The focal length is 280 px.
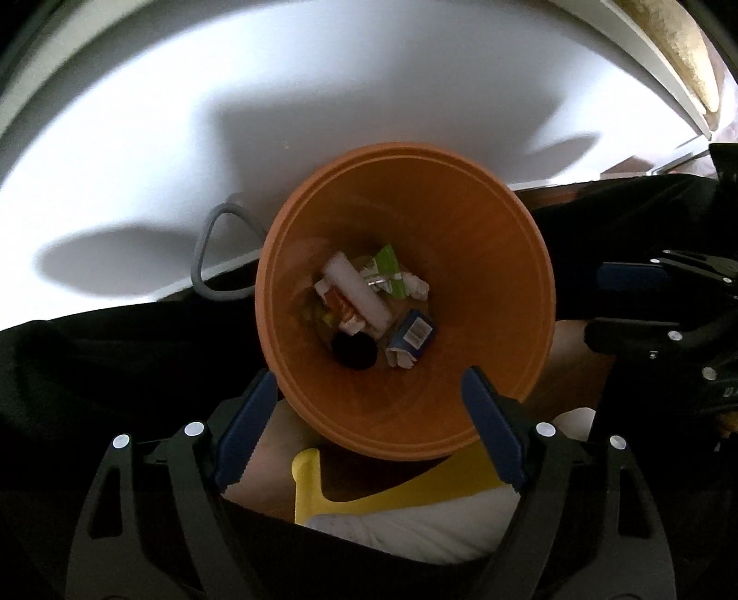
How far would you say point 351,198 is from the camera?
242 mm

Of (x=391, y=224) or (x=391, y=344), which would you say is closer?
(x=391, y=224)

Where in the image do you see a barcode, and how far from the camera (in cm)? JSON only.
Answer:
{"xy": [412, 334], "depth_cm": 40.2}

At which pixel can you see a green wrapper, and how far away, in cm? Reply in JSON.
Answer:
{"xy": [387, 267], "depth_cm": 39.9}

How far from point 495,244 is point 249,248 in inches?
10.68

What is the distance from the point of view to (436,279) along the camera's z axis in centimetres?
41.0

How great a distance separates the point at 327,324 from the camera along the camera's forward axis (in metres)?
0.39

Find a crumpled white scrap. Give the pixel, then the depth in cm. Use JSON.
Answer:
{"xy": [417, 288], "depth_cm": 42.4}

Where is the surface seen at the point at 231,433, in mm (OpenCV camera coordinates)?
(-42, 40, 71)

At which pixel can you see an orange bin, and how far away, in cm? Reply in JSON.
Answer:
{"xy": [485, 258], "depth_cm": 28.5}

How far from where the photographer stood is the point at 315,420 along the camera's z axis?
0.548ft

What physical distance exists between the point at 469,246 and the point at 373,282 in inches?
5.74

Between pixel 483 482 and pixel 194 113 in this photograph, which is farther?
pixel 483 482

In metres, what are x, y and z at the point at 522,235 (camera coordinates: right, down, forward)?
(0.134, -0.058, 0.223)

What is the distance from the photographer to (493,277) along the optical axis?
0.930 feet

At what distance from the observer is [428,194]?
0.26m

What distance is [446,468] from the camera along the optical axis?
247 mm

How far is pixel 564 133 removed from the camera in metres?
0.23

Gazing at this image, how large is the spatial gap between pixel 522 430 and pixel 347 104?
18.4cm

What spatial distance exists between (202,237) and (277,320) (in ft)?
0.26

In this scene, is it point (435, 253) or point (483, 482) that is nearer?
point (483, 482)
